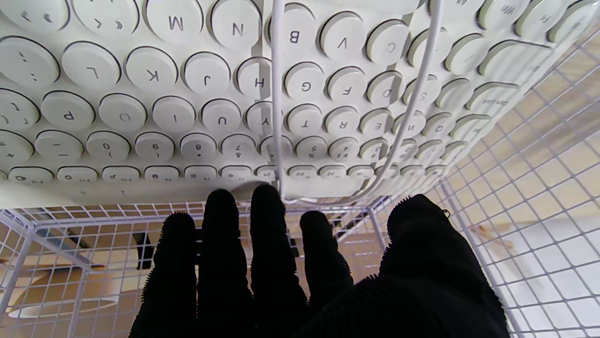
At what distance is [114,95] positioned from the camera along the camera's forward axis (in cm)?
8.8

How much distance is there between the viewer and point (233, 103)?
0.10 meters

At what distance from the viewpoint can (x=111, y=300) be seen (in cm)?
34.2

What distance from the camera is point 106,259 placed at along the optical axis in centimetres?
34.1

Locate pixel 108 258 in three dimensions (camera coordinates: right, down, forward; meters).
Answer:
(-0.247, 0.119, 0.343)

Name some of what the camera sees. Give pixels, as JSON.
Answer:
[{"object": "white cable", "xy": [276, 93]}]

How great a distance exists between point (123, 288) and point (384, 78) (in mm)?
417

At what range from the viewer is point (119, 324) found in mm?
337

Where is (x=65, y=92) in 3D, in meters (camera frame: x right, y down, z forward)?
(-0.076, -0.026, 0.085)

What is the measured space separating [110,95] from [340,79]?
0.267ft

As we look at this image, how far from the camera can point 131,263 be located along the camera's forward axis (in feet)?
1.19

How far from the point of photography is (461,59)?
3.46 inches

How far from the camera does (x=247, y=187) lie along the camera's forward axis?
126mm
